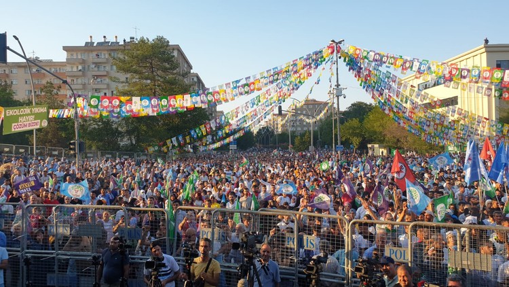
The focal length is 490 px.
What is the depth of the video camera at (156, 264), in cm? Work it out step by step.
Endpoints: (144, 265), (166, 265)
Physical size ≈ 27.1 cm
Size in the image = 166 - 144 = 22 px
Depth = focal length * physical size / size in the image = 490 * 27.1 / 22 = 603.6 cm
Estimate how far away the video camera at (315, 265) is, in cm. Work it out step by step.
Endpoints: (320, 255), (309, 273)
Physical size ≈ 26.7 cm
Size in the image = sqrt((320 - 309)^2 + (273 - 255)^2) = 21 px
Depth = focal length * physical size / size in the image = 490 * 26.7 / 21 = 623.0 cm
